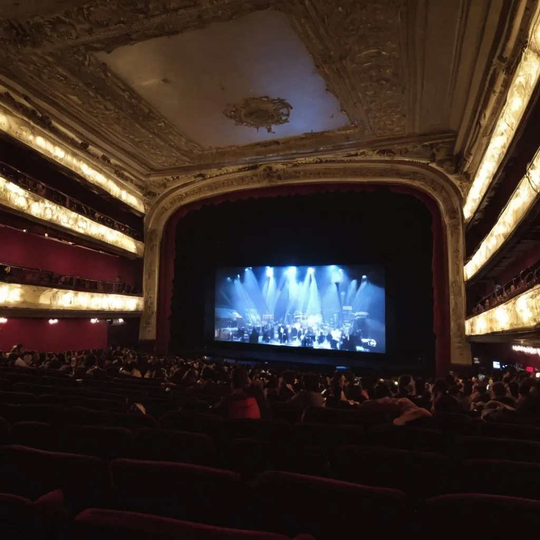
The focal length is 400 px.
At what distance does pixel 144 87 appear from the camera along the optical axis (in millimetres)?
8648

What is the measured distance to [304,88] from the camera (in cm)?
864

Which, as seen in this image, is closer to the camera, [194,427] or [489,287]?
[194,427]

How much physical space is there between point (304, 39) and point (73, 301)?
9944 mm

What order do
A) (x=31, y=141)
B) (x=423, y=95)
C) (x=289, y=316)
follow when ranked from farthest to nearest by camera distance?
(x=289, y=316)
(x=31, y=141)
(x=423, y=95)

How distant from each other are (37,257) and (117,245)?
102 inches

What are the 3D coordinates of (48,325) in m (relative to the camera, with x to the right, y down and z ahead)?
(-7.24, 1.80, 12.94)

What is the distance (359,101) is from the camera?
884 centimetres

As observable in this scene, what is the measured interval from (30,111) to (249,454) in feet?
34.3

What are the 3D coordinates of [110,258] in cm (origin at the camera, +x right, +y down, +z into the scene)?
(-629, -47, 1557)

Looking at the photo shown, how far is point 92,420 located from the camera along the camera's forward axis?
314cm

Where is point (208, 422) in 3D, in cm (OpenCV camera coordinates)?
(-46, 113, 293)

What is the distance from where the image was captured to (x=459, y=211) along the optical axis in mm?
12195

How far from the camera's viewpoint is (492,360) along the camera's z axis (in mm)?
11906

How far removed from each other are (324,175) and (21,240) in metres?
9.61

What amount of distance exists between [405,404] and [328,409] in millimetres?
1065

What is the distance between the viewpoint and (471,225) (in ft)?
36.6

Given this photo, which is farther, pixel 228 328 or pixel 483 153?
pixel 228 328

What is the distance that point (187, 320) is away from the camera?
17016mm

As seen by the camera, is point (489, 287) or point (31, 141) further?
point (489, 287)

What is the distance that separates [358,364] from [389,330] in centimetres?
163

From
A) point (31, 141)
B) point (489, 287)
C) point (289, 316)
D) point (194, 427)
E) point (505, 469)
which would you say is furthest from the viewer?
point (289, 316)

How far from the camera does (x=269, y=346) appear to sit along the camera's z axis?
15.9 m
